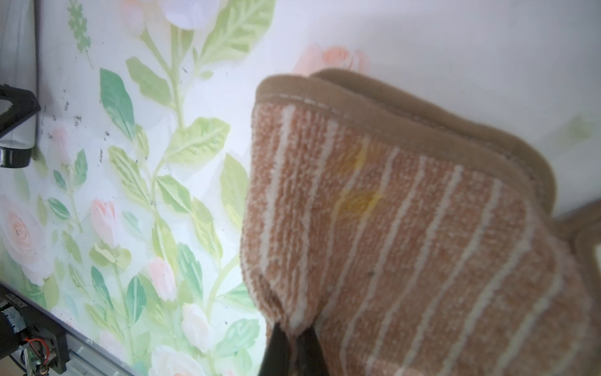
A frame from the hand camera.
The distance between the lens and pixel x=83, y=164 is 19 centimetres.
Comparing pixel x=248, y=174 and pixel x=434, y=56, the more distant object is pixel x=248, y=174.
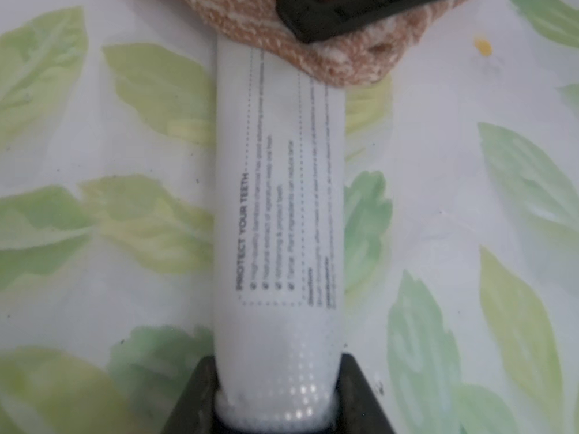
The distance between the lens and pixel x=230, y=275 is 9 centimetres.
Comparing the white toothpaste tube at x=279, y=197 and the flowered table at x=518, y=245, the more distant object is the flowered table.
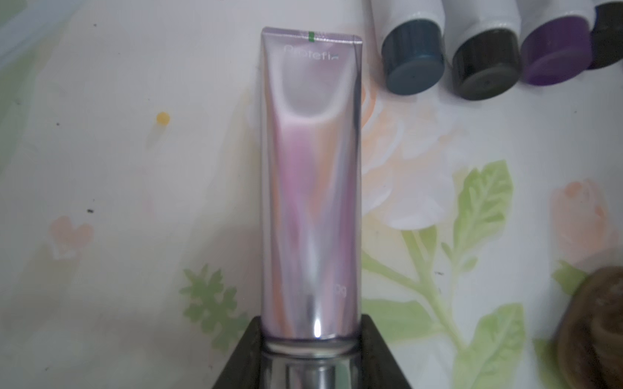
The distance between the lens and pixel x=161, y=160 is 11 centimetres.
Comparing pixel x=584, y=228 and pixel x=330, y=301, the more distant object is pixel x=584, y=228.
